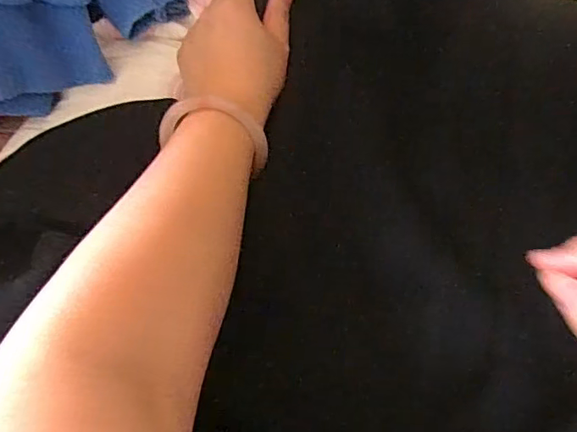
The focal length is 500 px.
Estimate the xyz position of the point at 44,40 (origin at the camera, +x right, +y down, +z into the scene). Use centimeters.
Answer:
(-16.2, -12.3, 38.6)

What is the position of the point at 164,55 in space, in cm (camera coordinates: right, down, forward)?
(-9.3, -13.0, 42.8)

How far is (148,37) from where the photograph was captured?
42.6cm

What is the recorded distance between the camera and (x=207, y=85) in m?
0.378

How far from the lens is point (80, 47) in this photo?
39.9 centimetres

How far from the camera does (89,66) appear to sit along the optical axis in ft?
1.336

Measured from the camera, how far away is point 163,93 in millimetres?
416

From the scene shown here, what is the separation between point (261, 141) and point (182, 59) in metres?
0.098

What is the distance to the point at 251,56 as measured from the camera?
37.2cm

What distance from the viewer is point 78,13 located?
389mm

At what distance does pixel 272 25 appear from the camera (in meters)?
0.395

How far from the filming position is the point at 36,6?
1.232 feet

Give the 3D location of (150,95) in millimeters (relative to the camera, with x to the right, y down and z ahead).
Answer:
(-101, -94, 415)
